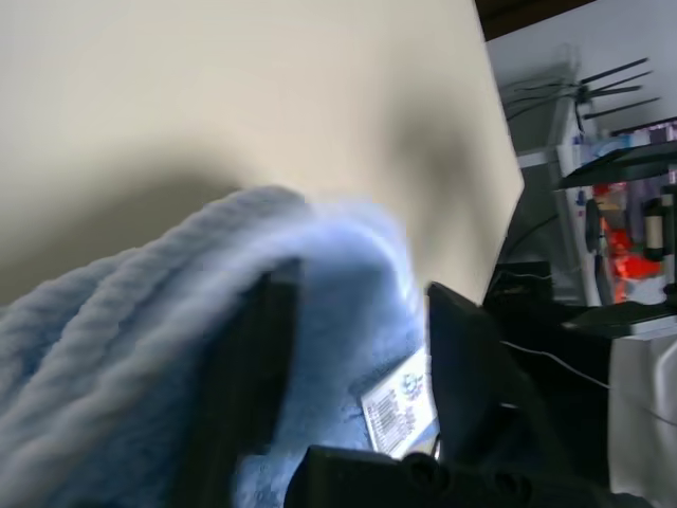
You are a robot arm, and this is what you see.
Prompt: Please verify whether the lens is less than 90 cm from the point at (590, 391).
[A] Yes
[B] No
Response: A

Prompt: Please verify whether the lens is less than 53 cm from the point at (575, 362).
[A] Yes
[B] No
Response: B

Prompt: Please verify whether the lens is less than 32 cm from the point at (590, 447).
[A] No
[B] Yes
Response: A

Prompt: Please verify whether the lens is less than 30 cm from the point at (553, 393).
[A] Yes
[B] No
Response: B

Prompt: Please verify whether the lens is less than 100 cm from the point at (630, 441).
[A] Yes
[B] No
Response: A

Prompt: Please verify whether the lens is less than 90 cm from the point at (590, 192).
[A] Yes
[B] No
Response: B

